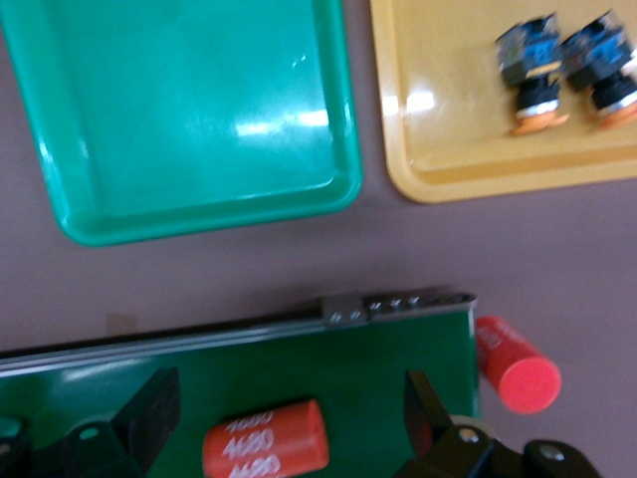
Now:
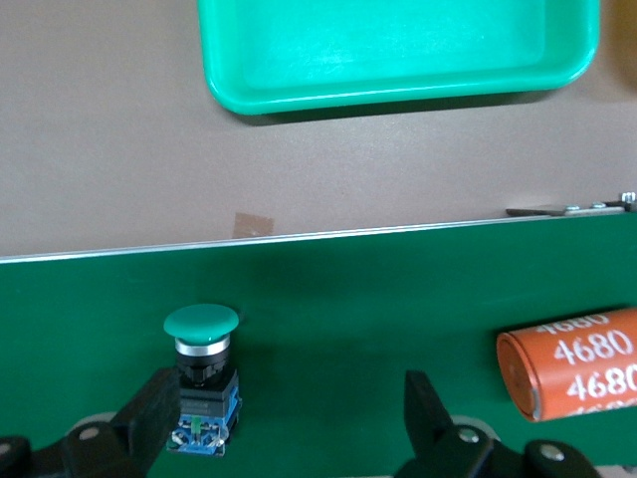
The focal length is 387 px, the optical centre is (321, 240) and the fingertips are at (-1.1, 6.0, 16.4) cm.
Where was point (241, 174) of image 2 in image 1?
[104, 284]
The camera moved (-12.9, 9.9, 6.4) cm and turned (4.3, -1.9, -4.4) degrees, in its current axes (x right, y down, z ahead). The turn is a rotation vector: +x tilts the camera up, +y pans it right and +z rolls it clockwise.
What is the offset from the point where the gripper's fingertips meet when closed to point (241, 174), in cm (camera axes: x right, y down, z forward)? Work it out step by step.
Match in image 1: (104, 284)
Lens distortion: small
With the camera's turn undone = (104, 284) rotated by (-4.3, 1.9, 4.4) degrees = (115, 296)
Shift in x = 115 − 241 = -126 px
Pixels from centre = 115 − 321 = -206 px
Depth = (focal length × move right − pixels from centre × move ahead) / shift = (387 × (-12.9) − (-206) × 6.4) / (-126) = (-4992.3 − (-1318.4)) / (-126) = -3673.9 / (-126) = 29.2 cm
Right of the camera = (x − centre x) × depth / focal length = (241 − 321) × 29.2 / 387 = -6.0 cm
Down from the camera = (y − centre y) × depth / focal length = (174 − 240) × 29.2 / 387 = -5.0 cm
Offset = (right, down, depth) − fingertips = (-6.0, -5.0, 29.2) − (-1.1, 6.0, 16.4) = (-4.9, -11.0, 12.8) cm
Between the fingers? no
